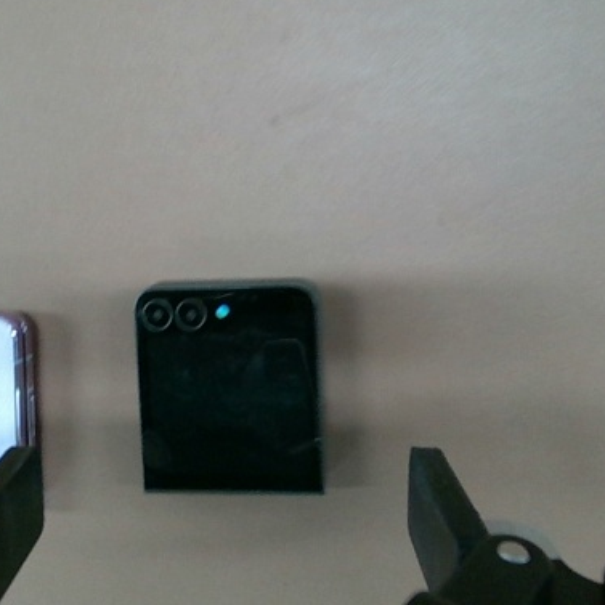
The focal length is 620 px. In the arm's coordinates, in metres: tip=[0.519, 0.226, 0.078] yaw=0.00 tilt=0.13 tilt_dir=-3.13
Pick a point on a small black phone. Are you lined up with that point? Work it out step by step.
Small black phone: at (230, 349)
Going straight down, the gripper lands at: (263, 374)
Offset right in the image ≈ -0.012 m
Offset up in the image ≈ 0.010 m
Image right, in the arm's axes = (cos(yaw), sin(yaw)) = (cos(0.00), sin(0.00)) = (1.000, 0.000)
Image up, in the arm's axes = (-sin(yaw), cos(yaw)) = (0.000, 1.000)
Move = offset right * image right + offset up * image up = -0.012 * (1.000, 0.000) + 0.010 * (0.000, 1.000) = (-0.012, 0.010) m
Goal = tip + move = (0.519, 0.226) + (-0.012, 0.010) = (0.507, 0.236) m
Length of the move = sqrt((-0.012)^2 + 0.010^2) = 0.016 m
Lined up (within 0.02 m)? 0.016 < 0.02, so yes
